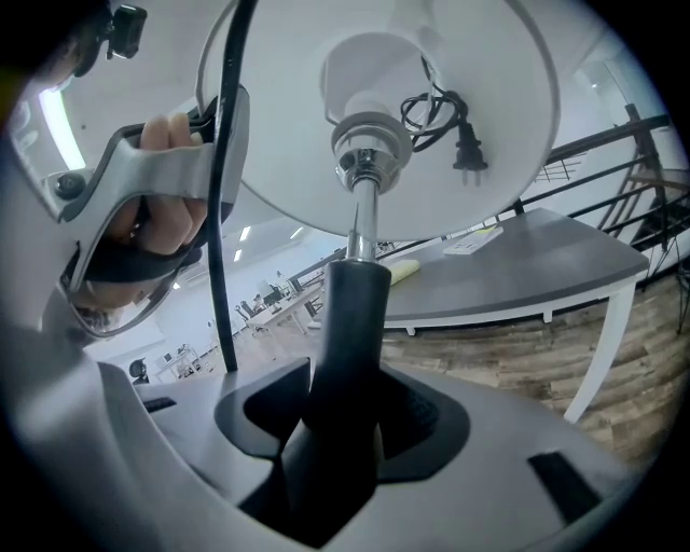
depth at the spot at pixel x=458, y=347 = 1005 mm.
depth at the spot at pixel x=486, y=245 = 563 mm.
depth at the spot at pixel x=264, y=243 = 4502 mm.
